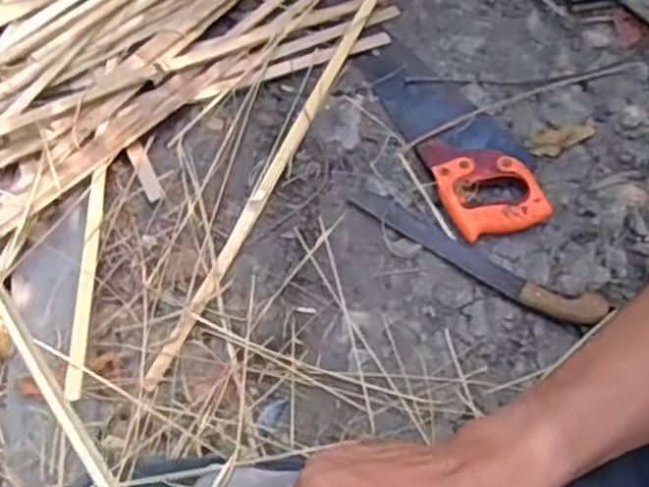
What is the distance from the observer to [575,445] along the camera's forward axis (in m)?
0.37

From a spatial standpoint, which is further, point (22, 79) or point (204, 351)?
point (22, 79)

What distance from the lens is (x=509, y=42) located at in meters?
1.02

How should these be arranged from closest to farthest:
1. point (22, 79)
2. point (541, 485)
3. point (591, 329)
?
point (541, 485), point (591, 329), point (22, 79)

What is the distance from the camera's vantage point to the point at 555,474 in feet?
1.19

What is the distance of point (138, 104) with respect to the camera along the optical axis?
98.0 centimetres

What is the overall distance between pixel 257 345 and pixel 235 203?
0.19m

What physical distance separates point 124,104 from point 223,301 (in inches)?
11.36

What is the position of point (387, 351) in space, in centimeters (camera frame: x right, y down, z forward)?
(7.0, 12.1, 86.1)

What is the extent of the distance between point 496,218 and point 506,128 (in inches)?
5.42

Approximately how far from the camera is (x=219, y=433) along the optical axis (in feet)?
2.72

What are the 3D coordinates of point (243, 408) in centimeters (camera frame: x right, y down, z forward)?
(-8.9, 18.0, 83.7)

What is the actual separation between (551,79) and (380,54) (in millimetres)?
226

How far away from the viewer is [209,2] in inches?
41.39

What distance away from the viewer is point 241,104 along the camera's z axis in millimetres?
1011

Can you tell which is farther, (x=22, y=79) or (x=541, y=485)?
(x=22, y=79)

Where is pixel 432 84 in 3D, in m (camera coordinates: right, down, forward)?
(0.141, -0.207, 1.006)

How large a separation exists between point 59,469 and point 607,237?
0.65 metres

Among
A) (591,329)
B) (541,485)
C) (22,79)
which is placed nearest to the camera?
(541,485)

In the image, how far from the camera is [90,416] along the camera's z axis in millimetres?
825

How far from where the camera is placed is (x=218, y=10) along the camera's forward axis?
1.05 m

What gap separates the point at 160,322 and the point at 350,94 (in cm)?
37.8
